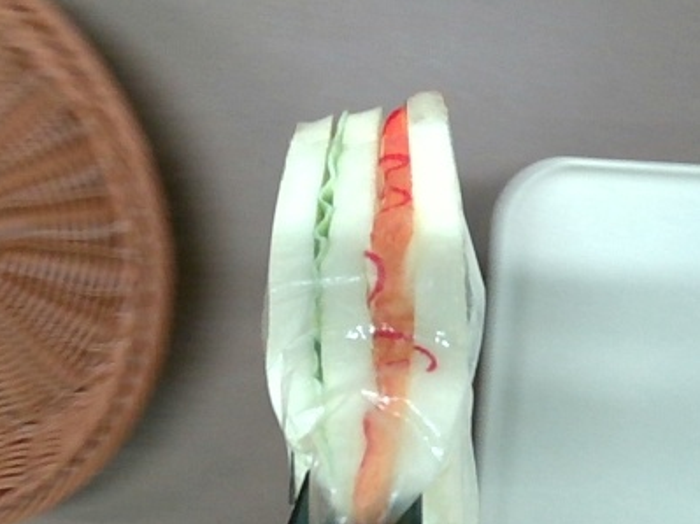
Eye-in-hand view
I need to know which of pixel x=241, y=233 and the sandwich is farther from the camera.
Answer:
pixel x=241, y=233
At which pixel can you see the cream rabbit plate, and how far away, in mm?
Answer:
not in the image
